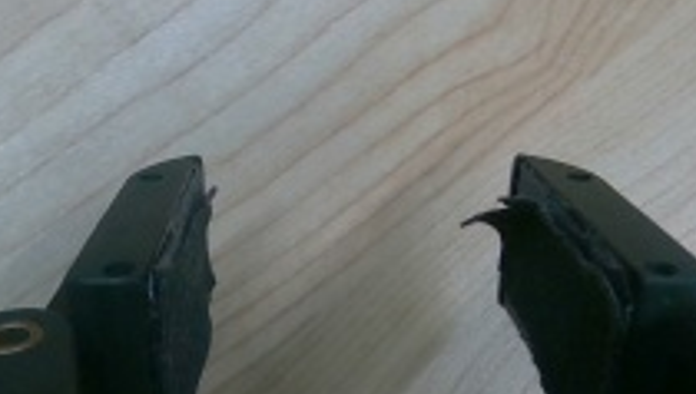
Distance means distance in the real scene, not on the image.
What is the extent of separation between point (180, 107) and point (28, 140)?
26 millimetres

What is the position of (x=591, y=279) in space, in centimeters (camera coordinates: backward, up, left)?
(-8.1, -0.9, -2.7)

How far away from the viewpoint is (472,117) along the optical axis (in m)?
0.13

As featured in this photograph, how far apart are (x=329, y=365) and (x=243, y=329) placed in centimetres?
1.6

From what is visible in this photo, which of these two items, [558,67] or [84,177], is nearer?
[84,177]

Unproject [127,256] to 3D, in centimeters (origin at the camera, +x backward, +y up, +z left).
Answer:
(-7.7, -0.6, 2.4)

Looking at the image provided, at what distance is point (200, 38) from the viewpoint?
12.9 centimetres

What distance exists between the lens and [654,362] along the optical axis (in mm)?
76

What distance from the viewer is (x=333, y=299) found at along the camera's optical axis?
121mm

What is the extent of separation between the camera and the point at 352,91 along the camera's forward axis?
0.430 feet

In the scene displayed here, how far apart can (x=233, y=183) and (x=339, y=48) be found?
0.03 meters

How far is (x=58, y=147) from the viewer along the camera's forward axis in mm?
120

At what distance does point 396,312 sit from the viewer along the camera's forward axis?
123 millimetres

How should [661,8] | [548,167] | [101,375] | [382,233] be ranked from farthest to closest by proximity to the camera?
[661,8]
[382,233]
[548,167]
[101,375]

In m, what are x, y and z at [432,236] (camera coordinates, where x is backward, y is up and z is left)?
(-0.127, -0.007, -0.015)

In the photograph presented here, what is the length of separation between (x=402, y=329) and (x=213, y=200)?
0.04 meters

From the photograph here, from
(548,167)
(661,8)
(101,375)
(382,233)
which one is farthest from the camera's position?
(661,8)

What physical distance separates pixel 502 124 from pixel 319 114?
34 mm

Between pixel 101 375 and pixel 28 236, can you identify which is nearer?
pixel 101 375

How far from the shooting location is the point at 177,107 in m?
0.12

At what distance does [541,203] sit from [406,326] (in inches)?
1.44

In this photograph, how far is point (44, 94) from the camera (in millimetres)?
121

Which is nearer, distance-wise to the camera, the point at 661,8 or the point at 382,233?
the point at 382,233
